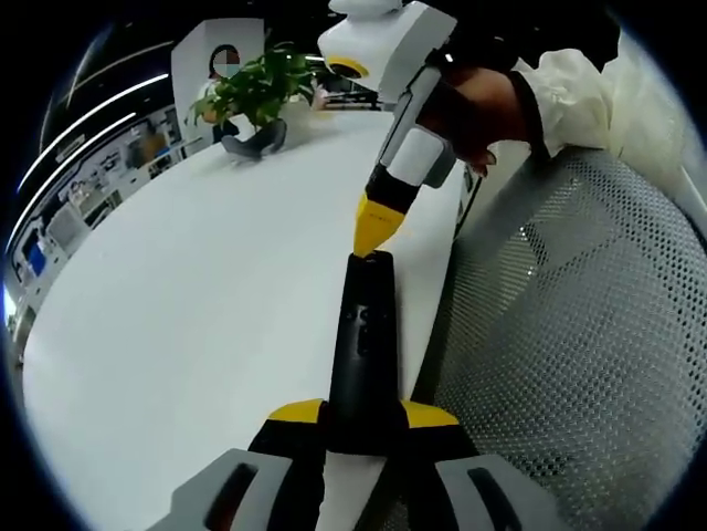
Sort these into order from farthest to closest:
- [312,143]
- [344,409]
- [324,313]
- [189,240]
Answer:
[312,143], [189,240], [324,313], [344,409]

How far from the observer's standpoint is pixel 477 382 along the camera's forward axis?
0.124m

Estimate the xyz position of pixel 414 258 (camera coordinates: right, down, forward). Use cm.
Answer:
(4.6, -2.4, 21.2)

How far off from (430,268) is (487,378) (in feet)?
0.365

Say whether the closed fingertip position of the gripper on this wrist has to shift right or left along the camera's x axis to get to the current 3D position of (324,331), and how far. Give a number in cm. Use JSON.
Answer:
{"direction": "left", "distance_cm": 2.6}

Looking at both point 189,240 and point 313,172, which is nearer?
point 189,240

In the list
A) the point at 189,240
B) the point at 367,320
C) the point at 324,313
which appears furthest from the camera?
the point at 189,240

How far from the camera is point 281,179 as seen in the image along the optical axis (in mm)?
353

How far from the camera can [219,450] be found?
0.316 feet

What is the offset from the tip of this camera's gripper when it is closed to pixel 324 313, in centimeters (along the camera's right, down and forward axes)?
(-2.8, -2.8, 4.7)

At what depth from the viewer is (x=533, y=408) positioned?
0.272 ft

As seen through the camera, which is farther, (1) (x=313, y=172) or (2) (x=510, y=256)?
(1) (x=313, y=172)

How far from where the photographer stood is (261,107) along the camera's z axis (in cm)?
42.7

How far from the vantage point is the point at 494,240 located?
0.571 feet

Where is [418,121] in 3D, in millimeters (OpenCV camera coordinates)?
(30, -92, 106)

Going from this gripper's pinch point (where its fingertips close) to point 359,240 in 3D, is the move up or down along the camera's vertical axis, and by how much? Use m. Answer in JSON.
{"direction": "up", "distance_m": 0.080}

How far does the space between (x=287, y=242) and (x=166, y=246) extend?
205 mm

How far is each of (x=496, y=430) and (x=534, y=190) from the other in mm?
178

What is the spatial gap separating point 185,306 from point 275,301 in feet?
0.323

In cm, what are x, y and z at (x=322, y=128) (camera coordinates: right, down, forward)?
(-15.3, -55.0, 68.8)

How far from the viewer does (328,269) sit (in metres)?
0.202

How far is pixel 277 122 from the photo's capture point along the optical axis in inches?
18.10

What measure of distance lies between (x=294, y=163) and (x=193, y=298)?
1.149 feet

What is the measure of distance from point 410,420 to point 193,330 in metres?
0.180

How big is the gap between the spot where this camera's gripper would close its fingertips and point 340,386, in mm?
15

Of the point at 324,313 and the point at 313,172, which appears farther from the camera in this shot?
the point at 313,172

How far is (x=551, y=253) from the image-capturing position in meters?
0.114
